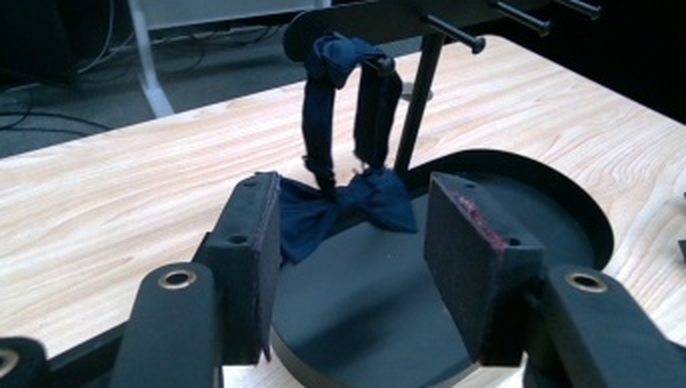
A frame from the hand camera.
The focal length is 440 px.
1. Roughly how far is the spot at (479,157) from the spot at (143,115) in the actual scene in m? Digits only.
1.413
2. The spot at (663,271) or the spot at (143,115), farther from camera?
spot at (143,115)
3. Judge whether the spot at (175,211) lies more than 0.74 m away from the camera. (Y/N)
N
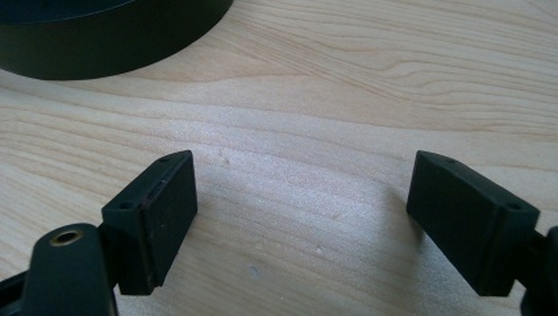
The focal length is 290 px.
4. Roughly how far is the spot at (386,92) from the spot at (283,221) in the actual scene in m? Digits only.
0.073
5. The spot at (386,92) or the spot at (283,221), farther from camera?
spot at (386,92)
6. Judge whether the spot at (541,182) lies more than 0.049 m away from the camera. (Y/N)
Y
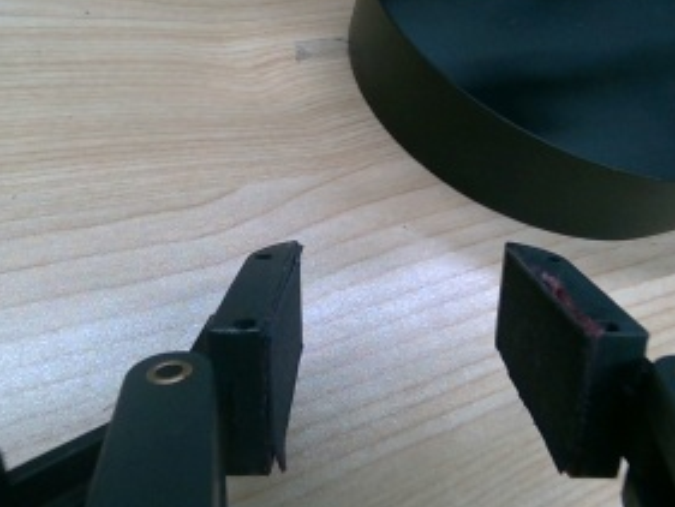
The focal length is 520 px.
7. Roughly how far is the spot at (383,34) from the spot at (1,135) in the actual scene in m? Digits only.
0.109
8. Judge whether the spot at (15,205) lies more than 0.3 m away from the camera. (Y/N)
N
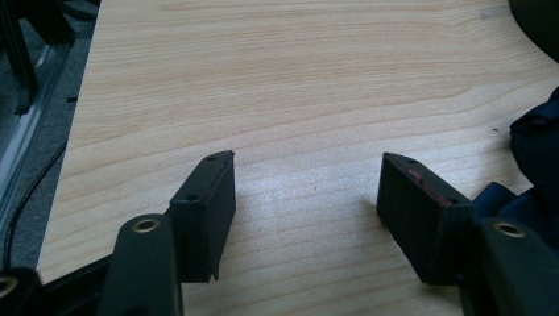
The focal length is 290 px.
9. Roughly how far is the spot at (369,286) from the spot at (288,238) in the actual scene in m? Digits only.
0.031
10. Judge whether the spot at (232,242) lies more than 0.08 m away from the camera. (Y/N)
Y
